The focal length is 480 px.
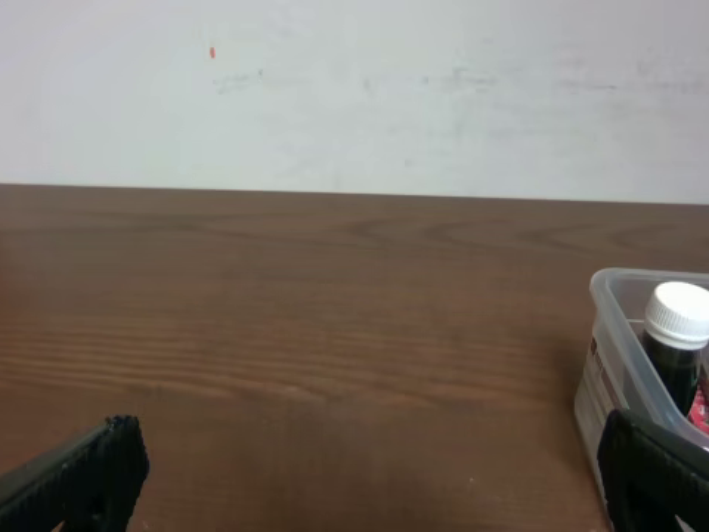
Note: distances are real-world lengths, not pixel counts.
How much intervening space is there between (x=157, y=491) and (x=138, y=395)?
0.08m

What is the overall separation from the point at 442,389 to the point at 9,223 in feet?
1.70

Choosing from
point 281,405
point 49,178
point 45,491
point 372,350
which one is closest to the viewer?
point 45,491

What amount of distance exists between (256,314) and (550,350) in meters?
0.24

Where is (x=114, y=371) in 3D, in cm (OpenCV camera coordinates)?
(-17.3, 7.6, 34.6)

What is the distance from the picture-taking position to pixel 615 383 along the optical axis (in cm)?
24.9

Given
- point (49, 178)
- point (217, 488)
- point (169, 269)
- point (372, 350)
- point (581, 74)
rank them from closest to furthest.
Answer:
point (217, 488), point (372, 350), point (169, 269), point (581, 74), point (49, 178)

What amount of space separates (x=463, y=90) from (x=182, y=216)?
0.35m

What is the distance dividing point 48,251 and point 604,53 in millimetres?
624

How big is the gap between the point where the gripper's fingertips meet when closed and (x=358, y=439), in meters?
0.21

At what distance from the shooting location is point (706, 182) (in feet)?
1.89

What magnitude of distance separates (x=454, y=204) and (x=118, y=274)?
1.250 ft

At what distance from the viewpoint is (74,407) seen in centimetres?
31.8

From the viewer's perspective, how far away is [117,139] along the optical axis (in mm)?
601

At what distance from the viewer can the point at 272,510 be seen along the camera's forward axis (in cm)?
25.7

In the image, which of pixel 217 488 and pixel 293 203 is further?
pixel 293 203

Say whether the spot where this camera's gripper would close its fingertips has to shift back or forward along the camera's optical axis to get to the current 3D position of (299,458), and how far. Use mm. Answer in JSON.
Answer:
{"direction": "forward", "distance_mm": 189}

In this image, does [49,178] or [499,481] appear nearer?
[499,481]

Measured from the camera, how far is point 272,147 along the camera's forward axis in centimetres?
59.2

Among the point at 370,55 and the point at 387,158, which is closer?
the point at 370,55

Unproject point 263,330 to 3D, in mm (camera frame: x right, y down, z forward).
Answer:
(-73, 52, 387)

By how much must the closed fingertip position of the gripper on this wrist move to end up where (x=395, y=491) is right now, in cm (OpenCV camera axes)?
(2.2, 9.2, 17.1)

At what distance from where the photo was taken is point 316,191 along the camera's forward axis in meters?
0.62

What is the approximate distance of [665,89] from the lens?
52.4 cm

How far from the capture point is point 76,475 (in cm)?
7.5

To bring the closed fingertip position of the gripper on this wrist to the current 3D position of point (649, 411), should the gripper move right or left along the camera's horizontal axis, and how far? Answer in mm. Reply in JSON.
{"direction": "right", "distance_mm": 126}

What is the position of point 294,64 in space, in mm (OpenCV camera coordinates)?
(-67, -227, 540)
